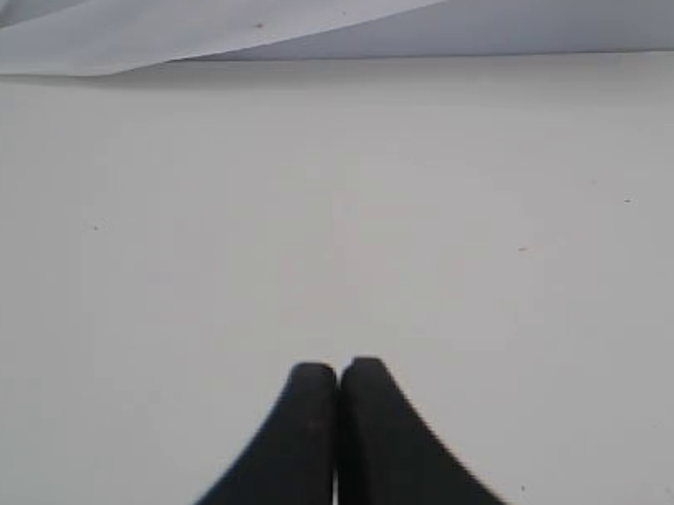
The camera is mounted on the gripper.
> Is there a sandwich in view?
No, there's no sandwich.
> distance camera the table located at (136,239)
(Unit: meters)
0.474 meters
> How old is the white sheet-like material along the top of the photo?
I can't tell its age from the photo.
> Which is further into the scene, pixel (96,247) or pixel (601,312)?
pixel (96,247)
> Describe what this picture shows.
Two dark gripper fingers reach in from the bottom over a mostly bare, pale surface with a few tiny dark specks, and some white sheet-like material runs along the top.
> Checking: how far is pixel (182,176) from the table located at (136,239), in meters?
0.074 meters
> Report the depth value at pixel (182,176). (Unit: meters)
0.533 meters
